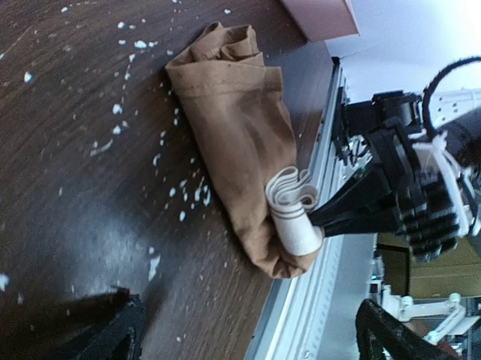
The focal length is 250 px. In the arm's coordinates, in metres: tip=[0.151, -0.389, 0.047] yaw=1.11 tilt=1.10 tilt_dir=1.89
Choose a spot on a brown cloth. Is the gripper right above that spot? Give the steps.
Brown cloth: pixel (228, 91)
Spot straight below the gripper: (183, 300)
Offset right in the image ≈ 0.005 m
Offset up in the image ≈ 0.113 m
Image right, in the arm's axes = (cos(yaw), sin(yaw)) = (cos(1.11), sin(1.11)) = (0.445, 0.896)
Image up, in the arm's axes = (-sin(yaw), cos(yaw)) = (-0.896, 0.445)
Move = offset right × image right + offset up × image up = 0.005 × (0.445, 0.896) + 0.113 × (-0.896, 0.445) = (-0.099, 0.055) m
New position = tip + move = (0.151, -0.389) + (-0.099, 0.055) = (0.052, -0.334) m
Length of the move = √((-0.099)² + 0.055²) = 0.113 m
Lined up (within 0.02 m)? 0.113 ≥ 0.02, so no
